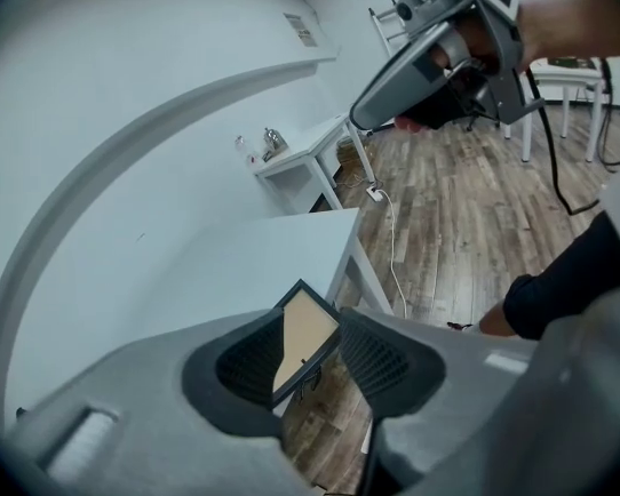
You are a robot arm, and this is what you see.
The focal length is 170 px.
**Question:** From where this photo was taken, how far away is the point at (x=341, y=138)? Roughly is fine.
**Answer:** about 1.9 m

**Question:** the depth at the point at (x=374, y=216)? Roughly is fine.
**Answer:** about 1.3 m

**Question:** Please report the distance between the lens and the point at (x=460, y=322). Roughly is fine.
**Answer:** about 0.6 m

